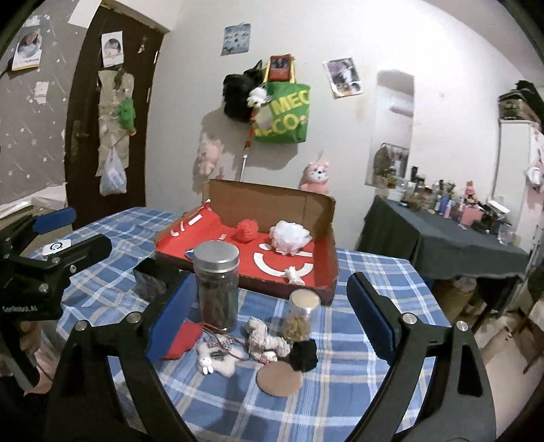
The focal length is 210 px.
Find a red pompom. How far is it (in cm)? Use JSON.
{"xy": [248, 227], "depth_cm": 51.6}
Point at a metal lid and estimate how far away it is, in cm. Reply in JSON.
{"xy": [214, 257], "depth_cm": 23.5}
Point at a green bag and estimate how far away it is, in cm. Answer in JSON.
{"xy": [280, 121], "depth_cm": 110.6}
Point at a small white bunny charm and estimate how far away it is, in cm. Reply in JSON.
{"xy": [204, 362], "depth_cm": 19.7}
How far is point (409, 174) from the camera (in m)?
1.218
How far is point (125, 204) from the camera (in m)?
1.429
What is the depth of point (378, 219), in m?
1.174
